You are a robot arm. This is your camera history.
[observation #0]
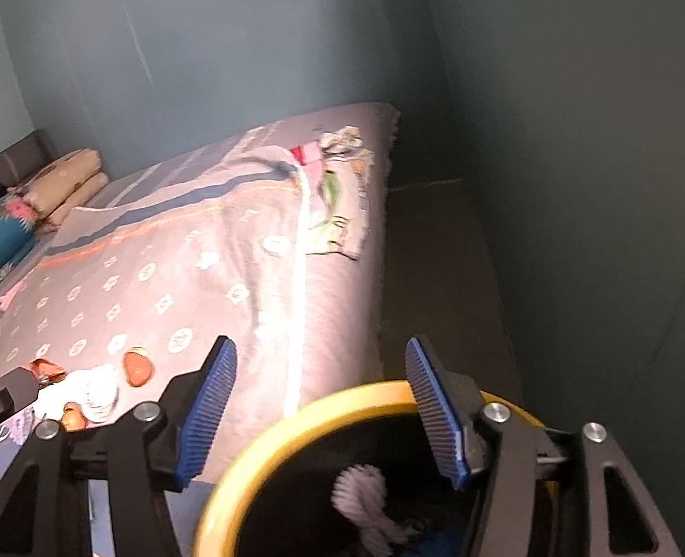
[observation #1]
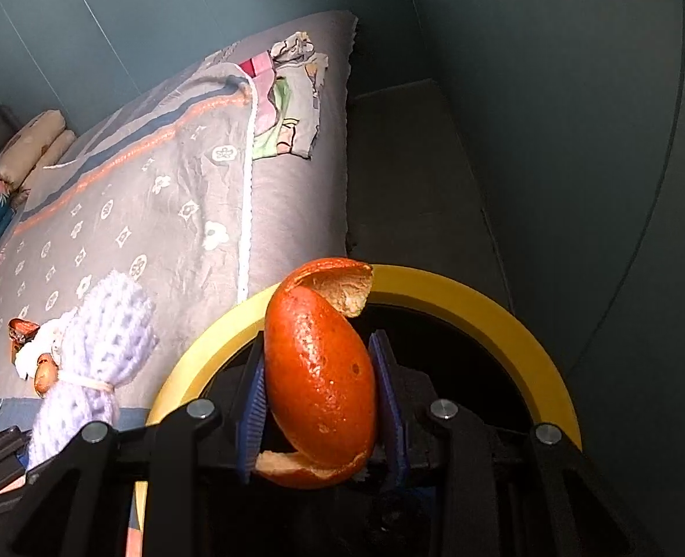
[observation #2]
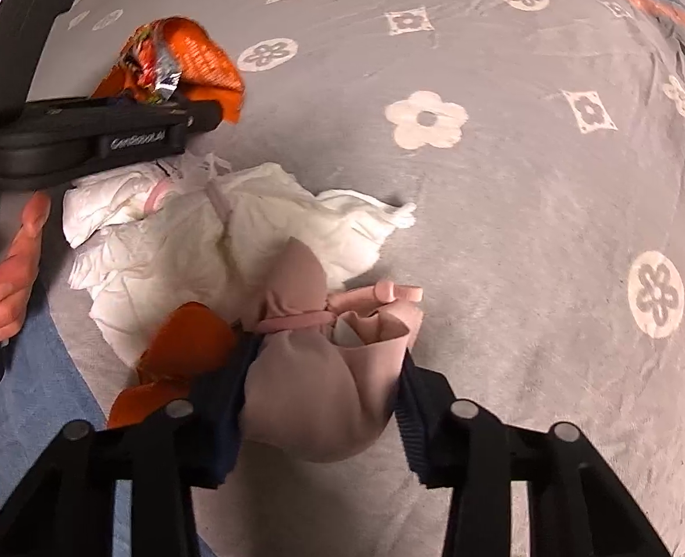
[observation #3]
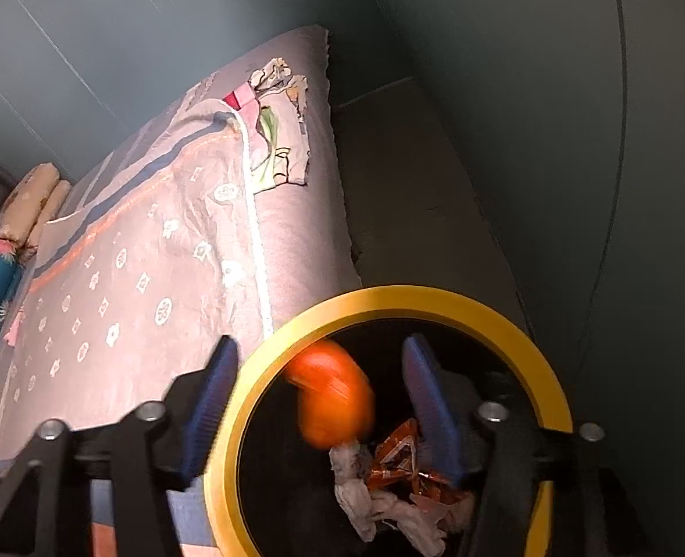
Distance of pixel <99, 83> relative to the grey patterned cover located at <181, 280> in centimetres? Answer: 162.3
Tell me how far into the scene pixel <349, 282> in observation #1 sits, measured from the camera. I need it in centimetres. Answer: 12.0
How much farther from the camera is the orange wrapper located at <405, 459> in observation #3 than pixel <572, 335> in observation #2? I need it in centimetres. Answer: 21.9
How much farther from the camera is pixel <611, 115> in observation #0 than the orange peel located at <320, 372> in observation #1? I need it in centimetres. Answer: 14.2
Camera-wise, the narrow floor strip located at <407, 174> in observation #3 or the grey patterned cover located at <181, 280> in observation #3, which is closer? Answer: grey patterned cover
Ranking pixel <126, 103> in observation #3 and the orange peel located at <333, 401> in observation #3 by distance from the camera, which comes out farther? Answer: pixel <126, 103> in observation #3
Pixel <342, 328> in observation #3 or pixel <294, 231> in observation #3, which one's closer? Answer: pixel <342, 328> in observation #3
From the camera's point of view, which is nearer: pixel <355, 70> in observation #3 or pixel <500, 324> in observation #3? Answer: pixel <500, 324> in observation #3
